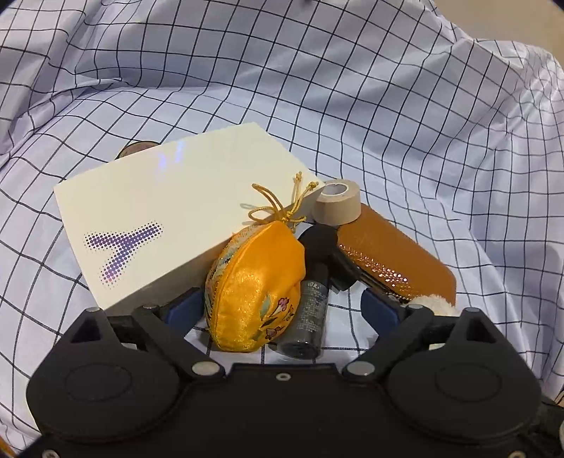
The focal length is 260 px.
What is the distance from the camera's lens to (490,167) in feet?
1.057

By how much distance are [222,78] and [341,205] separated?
0.251 meters

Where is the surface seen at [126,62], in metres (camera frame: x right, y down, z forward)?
(-0.208, -0.219, 0.245)

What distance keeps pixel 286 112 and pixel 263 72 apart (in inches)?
2.65

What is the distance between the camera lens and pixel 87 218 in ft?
0.369

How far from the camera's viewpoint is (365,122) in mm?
345

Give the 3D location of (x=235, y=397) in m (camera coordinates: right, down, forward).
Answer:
(-0.011, 0.038, 0.050)

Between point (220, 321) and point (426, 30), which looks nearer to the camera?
point (220, 321)

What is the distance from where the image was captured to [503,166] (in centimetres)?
30.4

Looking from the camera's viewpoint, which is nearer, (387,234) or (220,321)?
(220,321)

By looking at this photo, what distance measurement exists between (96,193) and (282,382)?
0.458 ft

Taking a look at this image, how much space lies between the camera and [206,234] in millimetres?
138

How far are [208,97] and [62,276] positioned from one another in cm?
27.8

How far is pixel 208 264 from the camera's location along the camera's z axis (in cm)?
14.4

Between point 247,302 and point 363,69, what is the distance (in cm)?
34.0

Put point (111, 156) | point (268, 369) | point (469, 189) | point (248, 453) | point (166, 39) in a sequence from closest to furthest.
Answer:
point (248, 453) < point (268, 369) < point (111, 156) < point (166, 39) < point (469, 189)

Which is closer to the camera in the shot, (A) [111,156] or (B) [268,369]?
(B) [268,369]

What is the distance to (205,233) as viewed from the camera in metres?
0.138

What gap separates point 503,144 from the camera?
0.303 m

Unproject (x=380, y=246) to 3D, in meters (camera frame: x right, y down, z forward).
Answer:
(0.087, 0.014, 0.231)

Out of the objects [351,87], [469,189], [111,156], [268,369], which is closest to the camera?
[268,369]

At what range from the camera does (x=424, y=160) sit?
1.178ft

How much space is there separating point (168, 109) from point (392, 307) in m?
0.309
